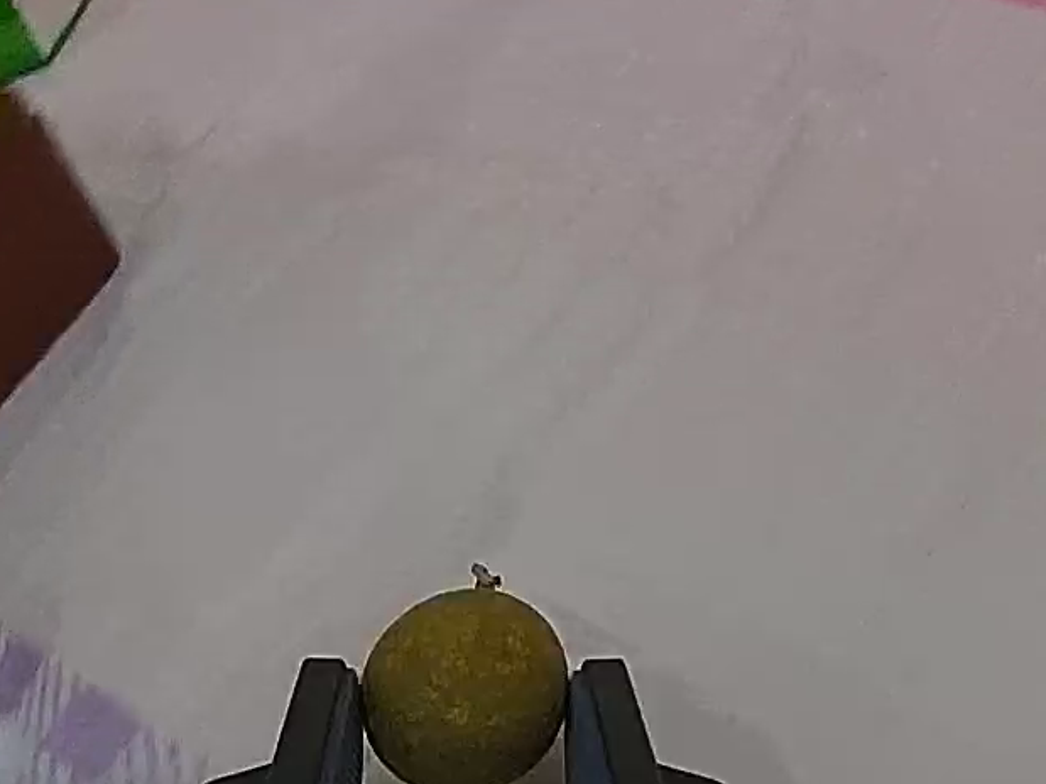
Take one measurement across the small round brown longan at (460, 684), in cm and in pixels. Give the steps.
Actual span ≈ 2.3 cm
Edge pixels: (415, 605), (514, 780)
Span in pixels = √((514 − 415)² + (780 − 605)²) = 201 px
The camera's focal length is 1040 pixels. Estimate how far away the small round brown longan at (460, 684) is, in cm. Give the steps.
Distance from the camera = focal length × actual span ÷ span in pixels = 1040 × 2.3 ÷ 201 = 11.9 cm
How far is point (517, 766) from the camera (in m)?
0.112
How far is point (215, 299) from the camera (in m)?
0.222
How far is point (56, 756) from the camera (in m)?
0.150
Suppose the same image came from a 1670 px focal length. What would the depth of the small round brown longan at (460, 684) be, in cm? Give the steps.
Distance from the camera = focal length × actual span ÷ span in pixels = 1670 × 2.3 ÷ 201 = 19.1 cm
